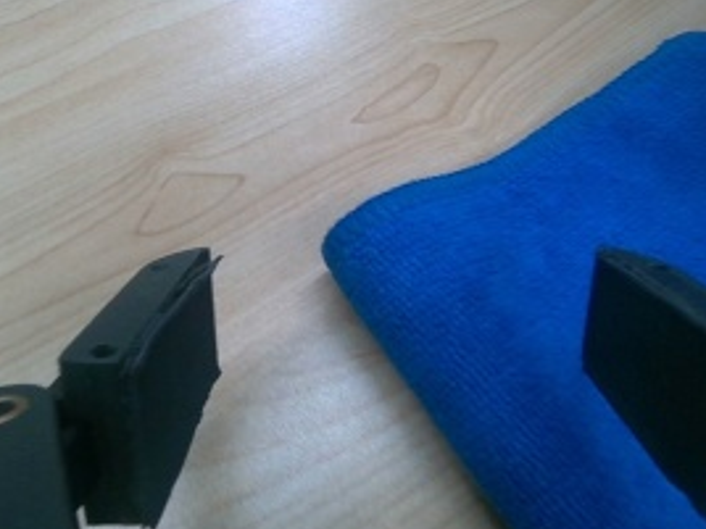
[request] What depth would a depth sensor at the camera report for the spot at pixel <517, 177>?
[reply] 153 mm from the camera.
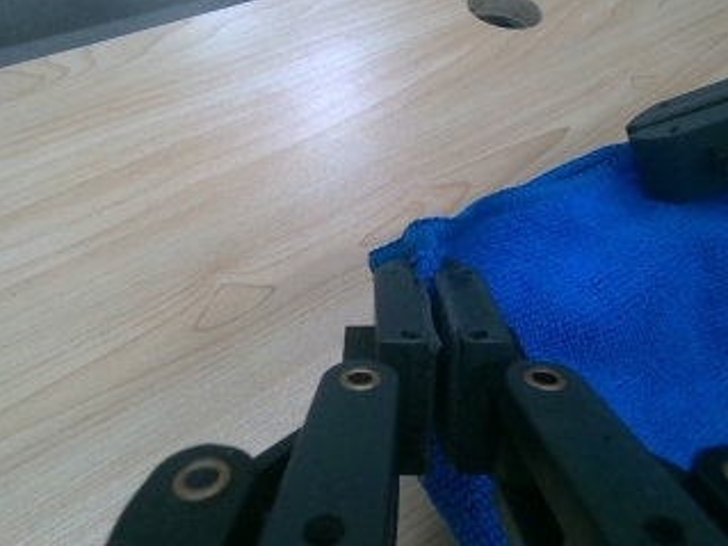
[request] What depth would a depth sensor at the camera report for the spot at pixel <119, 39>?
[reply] 268 mm from the camera.
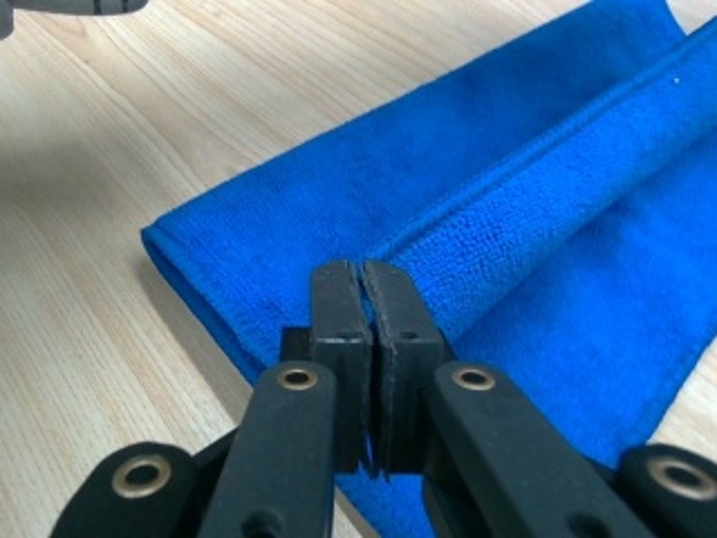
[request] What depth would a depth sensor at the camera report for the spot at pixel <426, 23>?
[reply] 286 mm from the camera.
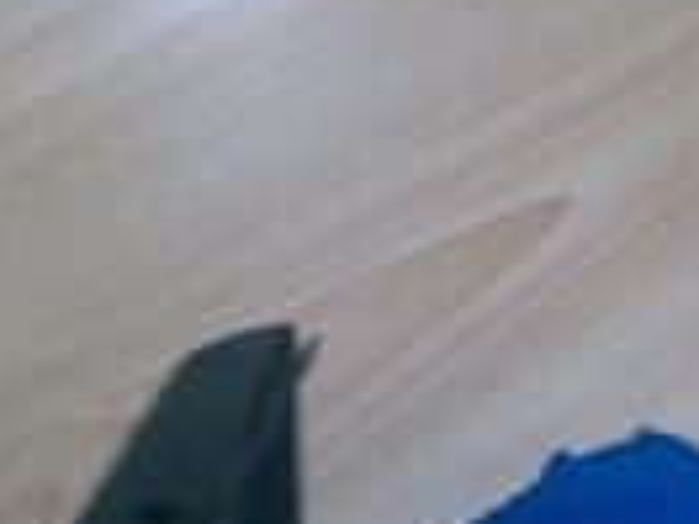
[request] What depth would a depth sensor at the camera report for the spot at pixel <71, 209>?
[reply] 192 mm from the camera.
